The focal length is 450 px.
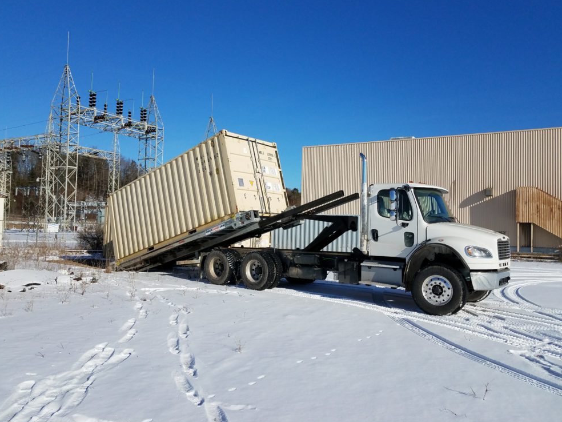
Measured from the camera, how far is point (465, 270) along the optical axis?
8.06 metres

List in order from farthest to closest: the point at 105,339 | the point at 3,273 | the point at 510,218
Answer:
the point at 510,218, the point at 3,273, the point at 105,339

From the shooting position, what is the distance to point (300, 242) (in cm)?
2144

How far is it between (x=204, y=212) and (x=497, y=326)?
286 inches

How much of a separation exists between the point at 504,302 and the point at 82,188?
2764 inches

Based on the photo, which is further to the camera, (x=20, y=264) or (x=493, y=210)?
(x=493, y=210)

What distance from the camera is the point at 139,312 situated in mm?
7777

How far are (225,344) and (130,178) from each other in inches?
2752

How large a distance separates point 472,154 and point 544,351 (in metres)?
23.3

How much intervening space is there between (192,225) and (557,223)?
68.3 ft

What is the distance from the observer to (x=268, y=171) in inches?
479

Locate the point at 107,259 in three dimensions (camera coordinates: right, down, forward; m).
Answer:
(-5.85, 1.65, 15.13)

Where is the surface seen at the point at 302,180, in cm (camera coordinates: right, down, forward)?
(155, -221, 3253)

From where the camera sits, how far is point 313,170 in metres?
32.1

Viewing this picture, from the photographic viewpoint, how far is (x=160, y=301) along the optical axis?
9008 mm

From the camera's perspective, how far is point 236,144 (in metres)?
11.4

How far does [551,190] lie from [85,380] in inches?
1066

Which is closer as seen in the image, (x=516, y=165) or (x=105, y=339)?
(x=105, y=339)

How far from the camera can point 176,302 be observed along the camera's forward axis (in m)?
8.84

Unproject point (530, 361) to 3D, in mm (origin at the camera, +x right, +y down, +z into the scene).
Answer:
(2943, 1770, 5345)

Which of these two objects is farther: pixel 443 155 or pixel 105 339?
pixel 443 155

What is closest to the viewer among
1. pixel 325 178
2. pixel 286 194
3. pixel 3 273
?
pixel 3 273

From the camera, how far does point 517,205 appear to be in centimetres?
2482
